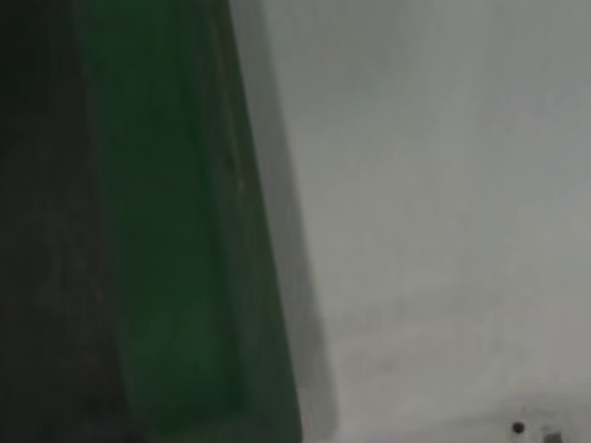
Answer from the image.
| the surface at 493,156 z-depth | 0.268 m. |
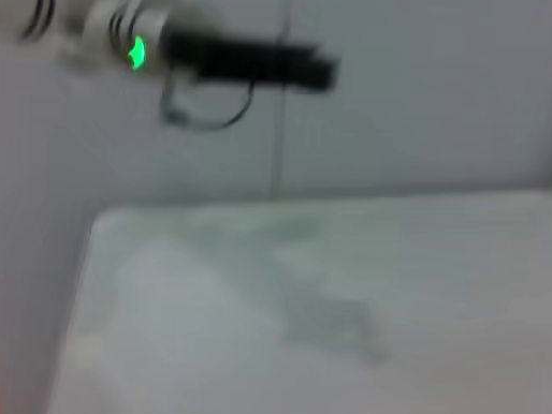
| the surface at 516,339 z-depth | 0.617 m. |
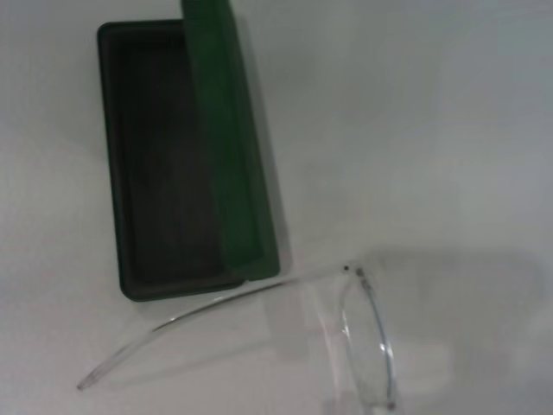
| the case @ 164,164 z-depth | 0.303 m. |
